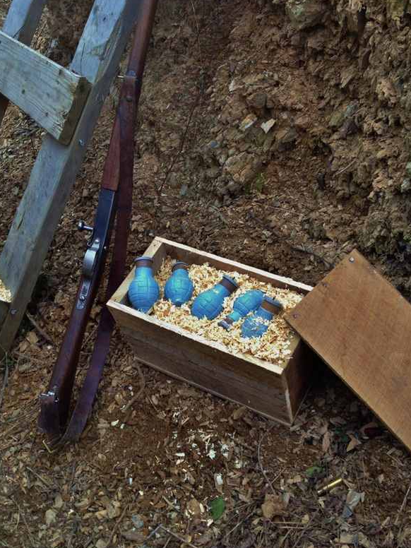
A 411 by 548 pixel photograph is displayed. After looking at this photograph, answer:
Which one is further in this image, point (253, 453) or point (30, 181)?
point (30, 181)

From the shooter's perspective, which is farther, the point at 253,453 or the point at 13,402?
the point at 13,402

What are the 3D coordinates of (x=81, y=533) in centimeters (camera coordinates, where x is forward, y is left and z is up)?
(201, 57, -119)

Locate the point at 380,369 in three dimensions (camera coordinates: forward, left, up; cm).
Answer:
(184, -72, -40)

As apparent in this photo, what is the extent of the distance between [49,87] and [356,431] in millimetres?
2402

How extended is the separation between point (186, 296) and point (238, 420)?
67 cm

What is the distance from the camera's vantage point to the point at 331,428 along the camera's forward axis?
2.12 m

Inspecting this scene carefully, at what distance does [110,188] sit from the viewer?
7.56 ft

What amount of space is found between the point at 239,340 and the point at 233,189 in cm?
117

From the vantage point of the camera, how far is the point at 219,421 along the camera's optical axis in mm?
2225

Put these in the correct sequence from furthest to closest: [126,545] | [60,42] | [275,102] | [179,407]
[60,42], [275,102], [179,407], [126,545]

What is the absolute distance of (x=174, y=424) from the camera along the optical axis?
226 centimetres

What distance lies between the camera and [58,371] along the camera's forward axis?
7.32ft

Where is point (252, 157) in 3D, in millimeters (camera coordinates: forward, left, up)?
(2786, -291, 723)

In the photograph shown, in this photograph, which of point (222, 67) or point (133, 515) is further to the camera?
point (222, 67)

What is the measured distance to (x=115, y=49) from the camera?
2503 millimetres

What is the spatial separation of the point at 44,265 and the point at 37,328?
0.49 m

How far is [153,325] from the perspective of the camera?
209cm

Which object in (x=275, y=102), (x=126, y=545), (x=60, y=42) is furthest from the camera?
(x=60, y=42)

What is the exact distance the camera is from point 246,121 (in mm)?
2804

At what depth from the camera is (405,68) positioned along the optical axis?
7.24 feet

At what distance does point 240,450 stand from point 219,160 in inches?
69.2

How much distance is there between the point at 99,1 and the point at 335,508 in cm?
285
